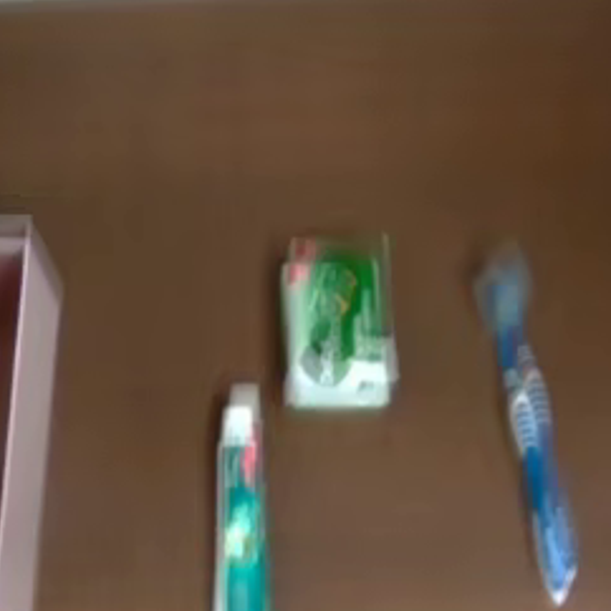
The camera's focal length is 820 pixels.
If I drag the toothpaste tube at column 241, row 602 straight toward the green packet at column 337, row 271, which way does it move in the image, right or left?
Right.
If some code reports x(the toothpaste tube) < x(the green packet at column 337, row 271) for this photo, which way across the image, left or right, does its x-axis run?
Right.
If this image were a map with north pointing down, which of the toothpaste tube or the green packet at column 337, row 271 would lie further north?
The toothpaste tube.
